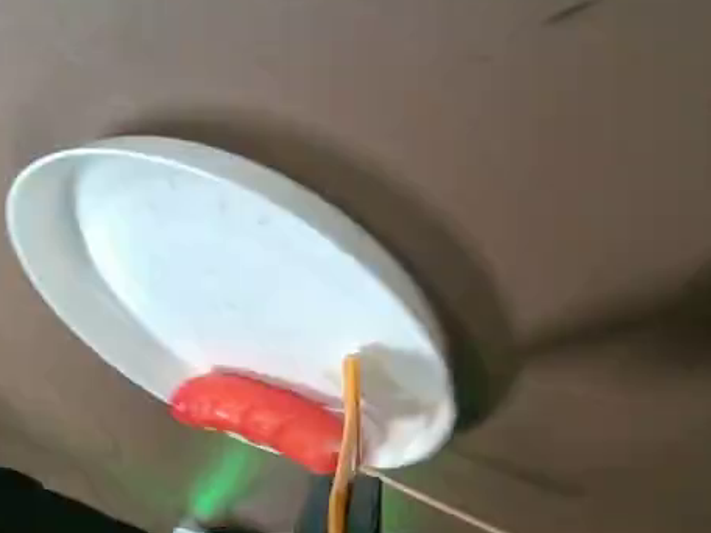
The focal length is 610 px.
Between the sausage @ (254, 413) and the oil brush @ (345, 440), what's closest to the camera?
oil brush
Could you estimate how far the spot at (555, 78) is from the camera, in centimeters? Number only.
13.0
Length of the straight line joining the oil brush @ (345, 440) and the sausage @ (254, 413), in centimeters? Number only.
11.4
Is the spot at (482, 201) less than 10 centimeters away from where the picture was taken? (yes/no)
No.
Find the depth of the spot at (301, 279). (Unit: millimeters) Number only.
212
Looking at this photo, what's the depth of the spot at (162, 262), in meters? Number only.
0.243
